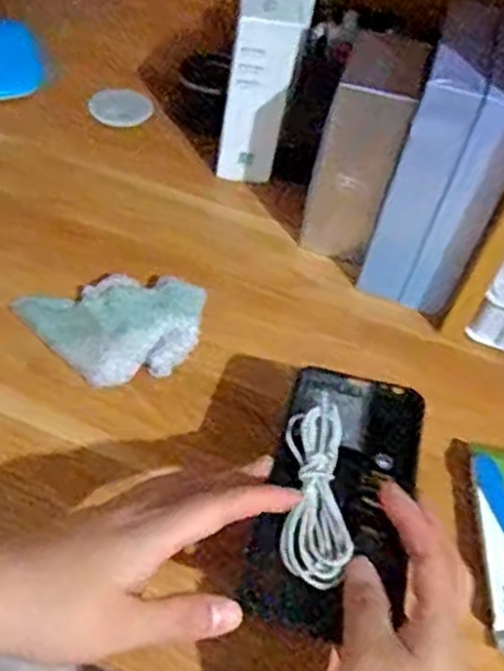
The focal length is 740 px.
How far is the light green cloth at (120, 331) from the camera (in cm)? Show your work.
Endpoints: (24, 324), (205, 290)
True size: about 13.7 cm
Apparent size = sqrt((205 - 24)^2 + (324 - 290)^2) = 184 px
Distance = focal length * true size / apparent size = 740 * 13.7 / 184 = 55.1 cm
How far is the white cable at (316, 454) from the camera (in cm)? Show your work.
Endpoints: (305, 411), (324, 591)
True size: about 10.0 cm
Apparent size = sqrt((324 - 305)^2 + (591 - 411)^2) = 181 px
Distance = focal length * true size / apparent size = 740 * 10.0 / 181 = 40.9 cm
